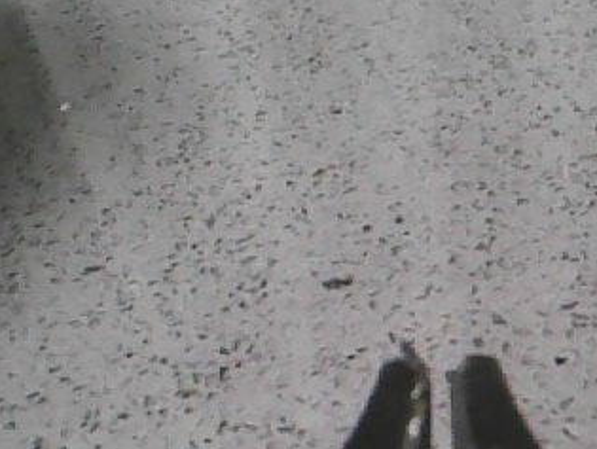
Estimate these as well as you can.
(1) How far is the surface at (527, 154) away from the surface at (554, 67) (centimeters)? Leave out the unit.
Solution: 4.1
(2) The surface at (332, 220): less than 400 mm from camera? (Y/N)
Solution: Y
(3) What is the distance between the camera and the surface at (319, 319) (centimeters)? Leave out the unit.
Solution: 18.7
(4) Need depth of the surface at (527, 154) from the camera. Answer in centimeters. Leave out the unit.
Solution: 21.8
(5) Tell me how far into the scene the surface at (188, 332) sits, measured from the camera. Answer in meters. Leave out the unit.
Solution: 0.191
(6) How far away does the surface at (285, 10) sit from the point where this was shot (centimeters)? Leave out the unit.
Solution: 29.6
